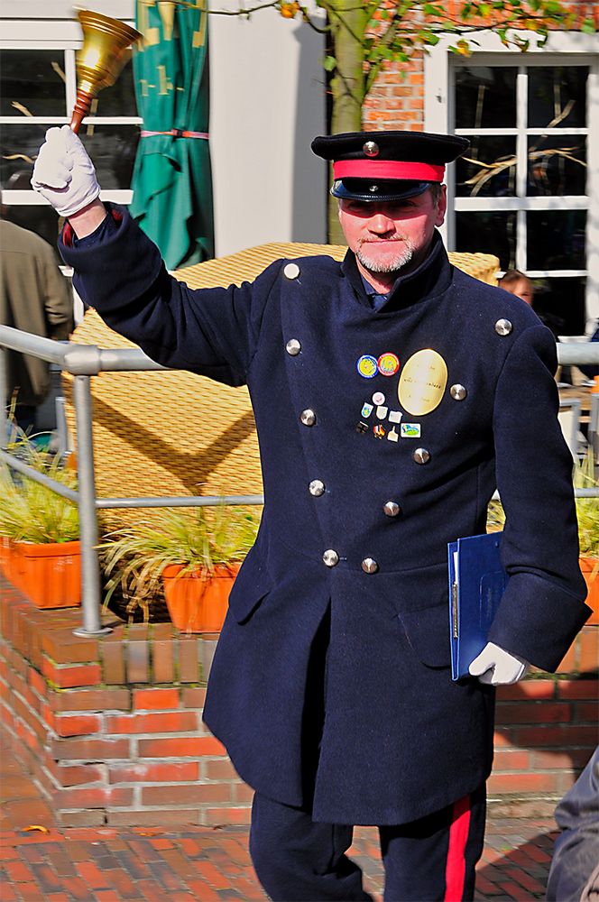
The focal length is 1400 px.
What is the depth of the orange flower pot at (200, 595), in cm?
401.6
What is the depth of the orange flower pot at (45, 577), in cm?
424.2
